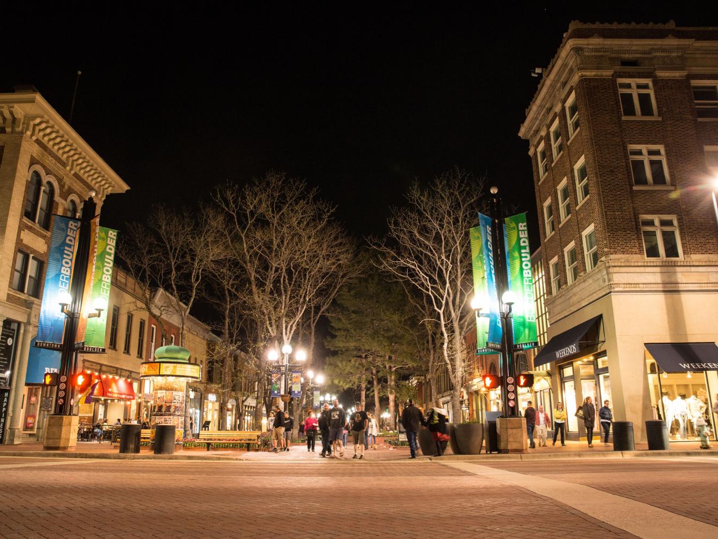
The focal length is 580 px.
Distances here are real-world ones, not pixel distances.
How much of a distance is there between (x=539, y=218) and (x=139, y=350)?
27499mm

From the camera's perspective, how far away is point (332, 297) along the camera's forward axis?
37.7 metres

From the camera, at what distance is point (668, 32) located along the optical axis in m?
25.4

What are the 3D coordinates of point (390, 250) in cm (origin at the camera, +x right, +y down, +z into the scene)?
(156, -91, 2855)

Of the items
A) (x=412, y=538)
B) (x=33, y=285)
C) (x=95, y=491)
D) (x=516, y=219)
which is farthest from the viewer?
(x=33, y=285)

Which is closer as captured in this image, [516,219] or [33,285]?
[516,219]

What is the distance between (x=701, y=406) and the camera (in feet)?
69.0

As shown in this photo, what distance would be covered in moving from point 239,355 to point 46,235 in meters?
34.3

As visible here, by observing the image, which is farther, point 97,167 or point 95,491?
point 97,167

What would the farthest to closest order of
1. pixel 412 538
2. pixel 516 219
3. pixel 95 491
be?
pixel 516 219, pixel 95 491, pixel 412 538

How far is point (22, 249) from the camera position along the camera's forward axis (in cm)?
2737

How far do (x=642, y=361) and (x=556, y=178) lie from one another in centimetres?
1103

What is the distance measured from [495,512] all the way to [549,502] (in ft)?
3.48

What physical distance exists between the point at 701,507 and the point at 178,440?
70.5 feet

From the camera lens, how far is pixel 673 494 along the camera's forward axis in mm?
8115

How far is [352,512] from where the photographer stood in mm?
7191

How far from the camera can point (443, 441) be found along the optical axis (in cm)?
1911

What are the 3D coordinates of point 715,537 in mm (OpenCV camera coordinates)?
(3318, 2498, 5407)

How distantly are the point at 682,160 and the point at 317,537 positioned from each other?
24393 mm

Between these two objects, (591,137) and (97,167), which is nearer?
(591,137)

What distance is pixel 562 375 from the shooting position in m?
28.6

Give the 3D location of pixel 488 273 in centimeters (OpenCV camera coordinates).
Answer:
(484, 13, 2169)

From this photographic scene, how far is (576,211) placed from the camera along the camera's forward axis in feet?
87.0
